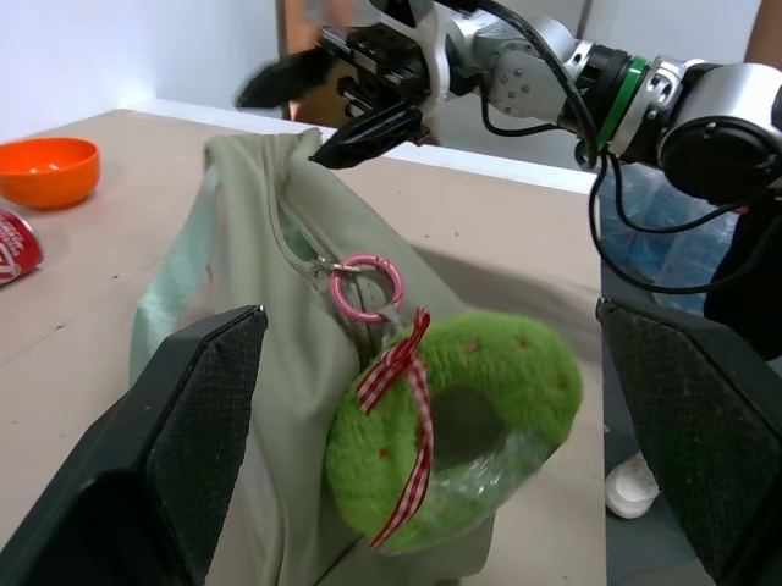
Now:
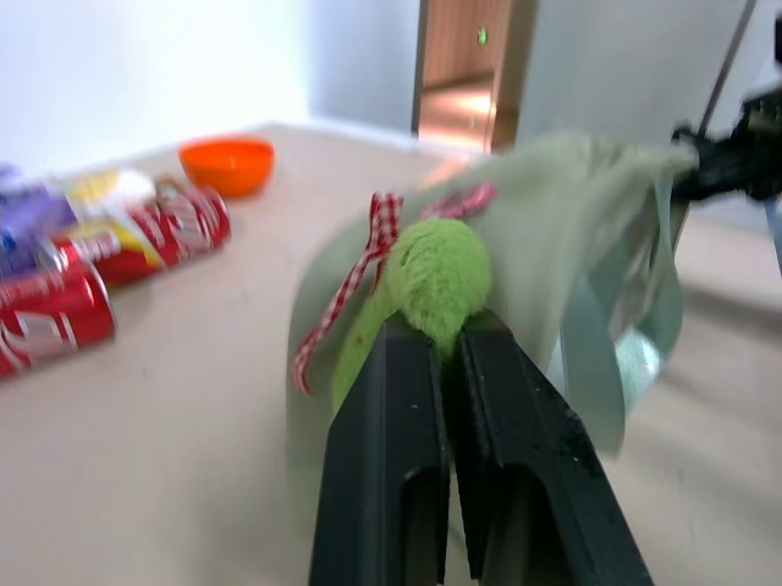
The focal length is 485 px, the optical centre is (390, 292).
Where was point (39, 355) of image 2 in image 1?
out of view
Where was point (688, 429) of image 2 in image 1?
hidden
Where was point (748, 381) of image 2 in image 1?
hidden
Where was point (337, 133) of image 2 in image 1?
[186, 120]
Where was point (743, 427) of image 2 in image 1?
hidden
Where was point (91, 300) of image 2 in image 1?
out of view
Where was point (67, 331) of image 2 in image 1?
out of view
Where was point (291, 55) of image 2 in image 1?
[123, 35]
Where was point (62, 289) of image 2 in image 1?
out of view
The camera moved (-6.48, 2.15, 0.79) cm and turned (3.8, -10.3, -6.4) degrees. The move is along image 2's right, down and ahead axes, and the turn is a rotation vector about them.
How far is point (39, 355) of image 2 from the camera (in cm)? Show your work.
Same point in image 1: out of view, so can't triangulate
Depth by eye ≈ 29.1 cm
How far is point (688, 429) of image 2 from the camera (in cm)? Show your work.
Same point in image 1: hidden, so can't triangulate
Depth by eye ≈ 28.6 cm
